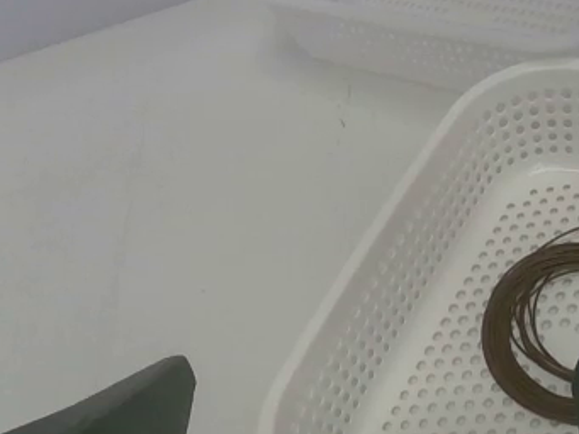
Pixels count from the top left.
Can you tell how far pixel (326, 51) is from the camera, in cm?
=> ~65.7 centimetres
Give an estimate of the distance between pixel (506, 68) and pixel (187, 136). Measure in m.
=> ~0.363 metres
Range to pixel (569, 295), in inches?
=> ~16.9 inches
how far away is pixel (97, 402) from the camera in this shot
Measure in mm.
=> ~109 millimetres
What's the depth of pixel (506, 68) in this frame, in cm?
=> ~46.7 centimetres
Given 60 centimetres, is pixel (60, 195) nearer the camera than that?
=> No
